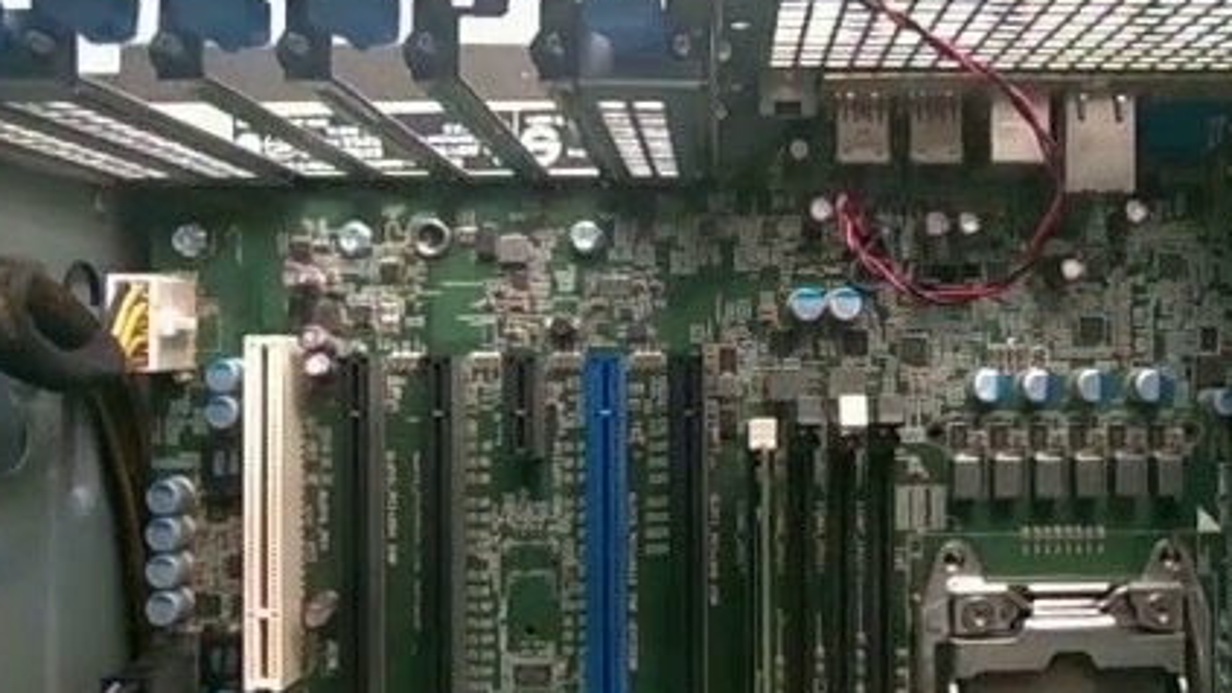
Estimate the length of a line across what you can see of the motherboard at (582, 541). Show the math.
Real size ≈ 27.6 cm
Edge pixels: (149, 580), (1231, 485)
Size in pixels = √((1231 − 149)² + (580 − 485)²) = 1086 px
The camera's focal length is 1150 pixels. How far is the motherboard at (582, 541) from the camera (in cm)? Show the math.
Depth = focal length × real size ÷ size in pixels = 1150 × 27.6 ÷ 1086 = 29.2 cm
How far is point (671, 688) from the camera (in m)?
0.292
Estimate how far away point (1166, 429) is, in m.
0.299
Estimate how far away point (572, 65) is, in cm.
18.6
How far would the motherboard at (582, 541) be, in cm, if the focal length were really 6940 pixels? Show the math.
Depth = focal length × real size ÷ size in pixels = 6940 × 27.6 ÷ 1086 = 176.4 cm
